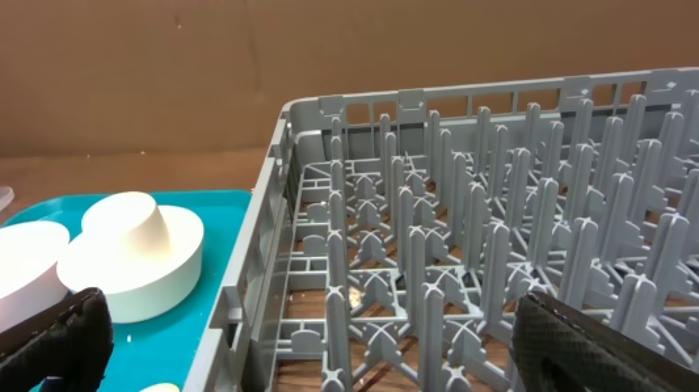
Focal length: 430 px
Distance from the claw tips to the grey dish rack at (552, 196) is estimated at 30 cm.
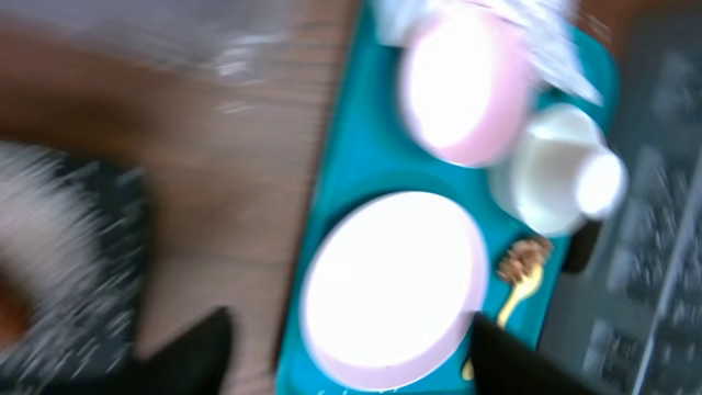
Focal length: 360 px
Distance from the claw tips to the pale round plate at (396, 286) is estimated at 25 cm.
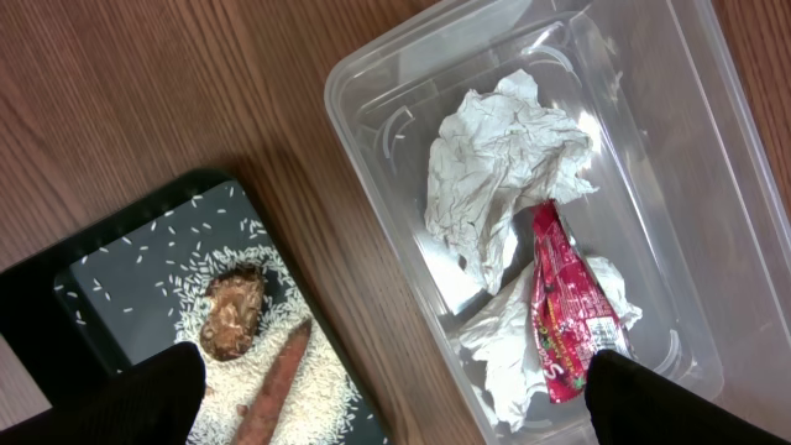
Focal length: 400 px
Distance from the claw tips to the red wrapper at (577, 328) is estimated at 22 cm.
